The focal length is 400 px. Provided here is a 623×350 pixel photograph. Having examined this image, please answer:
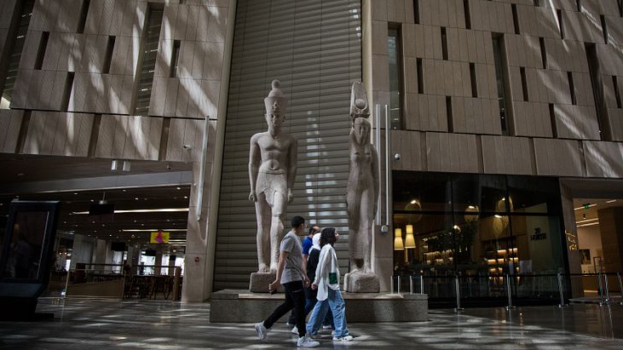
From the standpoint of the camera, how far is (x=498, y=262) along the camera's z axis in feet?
42.8

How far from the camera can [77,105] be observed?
1301cm

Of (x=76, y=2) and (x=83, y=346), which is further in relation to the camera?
(x=76, y=2)

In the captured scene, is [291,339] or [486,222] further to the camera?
[486,222]

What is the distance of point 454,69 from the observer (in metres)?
14.0

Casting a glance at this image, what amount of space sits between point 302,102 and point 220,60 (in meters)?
3.15

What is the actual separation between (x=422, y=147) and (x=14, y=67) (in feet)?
48.7

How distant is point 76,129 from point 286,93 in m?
6.99

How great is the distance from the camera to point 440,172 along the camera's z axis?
13175mm

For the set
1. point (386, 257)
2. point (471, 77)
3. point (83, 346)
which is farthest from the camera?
point (471, 77)

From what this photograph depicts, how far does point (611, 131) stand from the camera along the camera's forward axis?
46.3ft

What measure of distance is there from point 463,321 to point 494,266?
20.8 feet

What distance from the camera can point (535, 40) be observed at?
14837 millimetres

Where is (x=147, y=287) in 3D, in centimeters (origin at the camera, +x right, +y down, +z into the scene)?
(-603, 413, 1483)

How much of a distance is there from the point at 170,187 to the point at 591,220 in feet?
70.8

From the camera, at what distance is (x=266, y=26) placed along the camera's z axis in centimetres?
1576

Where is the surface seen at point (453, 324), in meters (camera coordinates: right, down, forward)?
(2.40, 2.53, 6.80)

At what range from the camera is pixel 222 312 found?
6.57 m

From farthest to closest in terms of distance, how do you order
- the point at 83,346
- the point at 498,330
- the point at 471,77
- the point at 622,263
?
the point at 622,263, the point at 471,77, the point at 498,330, the point at 83,346

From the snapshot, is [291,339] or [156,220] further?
[156,220]

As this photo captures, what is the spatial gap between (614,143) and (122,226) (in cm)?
2873

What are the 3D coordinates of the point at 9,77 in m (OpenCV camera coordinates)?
(-11.12, -3.61, 14.92)

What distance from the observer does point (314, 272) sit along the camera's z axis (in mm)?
5485
